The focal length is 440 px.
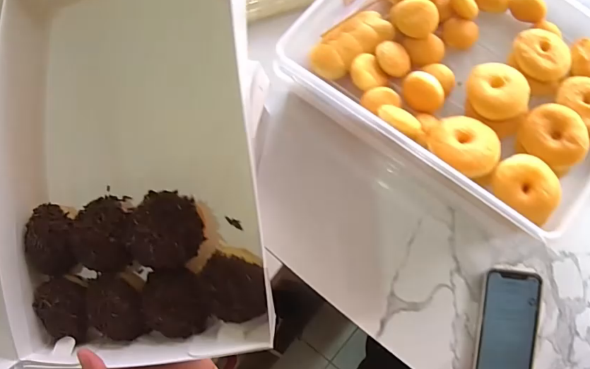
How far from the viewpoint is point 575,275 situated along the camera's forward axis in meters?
0.46

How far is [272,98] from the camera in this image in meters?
0.58

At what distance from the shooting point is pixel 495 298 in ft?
1.50

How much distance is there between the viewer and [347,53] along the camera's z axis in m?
0.48

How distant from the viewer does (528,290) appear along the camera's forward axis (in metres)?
0.45

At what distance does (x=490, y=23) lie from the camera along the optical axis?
0.50 meters

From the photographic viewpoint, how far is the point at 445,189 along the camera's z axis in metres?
0.51

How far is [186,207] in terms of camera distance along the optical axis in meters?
0.27

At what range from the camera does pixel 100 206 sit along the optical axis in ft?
0.89
